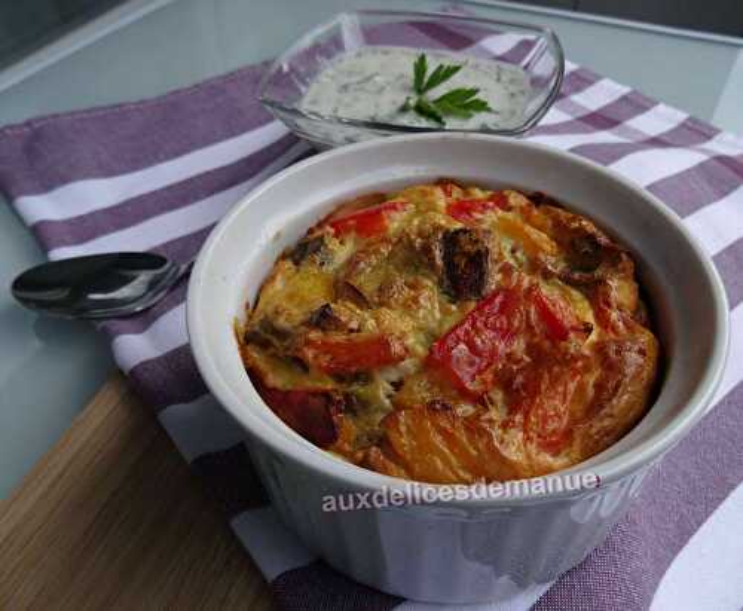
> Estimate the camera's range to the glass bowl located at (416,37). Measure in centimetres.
39.8cm.
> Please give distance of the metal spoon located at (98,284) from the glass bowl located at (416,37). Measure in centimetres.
17.7cm.
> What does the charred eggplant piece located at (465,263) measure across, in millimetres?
9mm.
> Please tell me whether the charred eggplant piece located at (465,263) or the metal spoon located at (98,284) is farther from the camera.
The metal spoon.
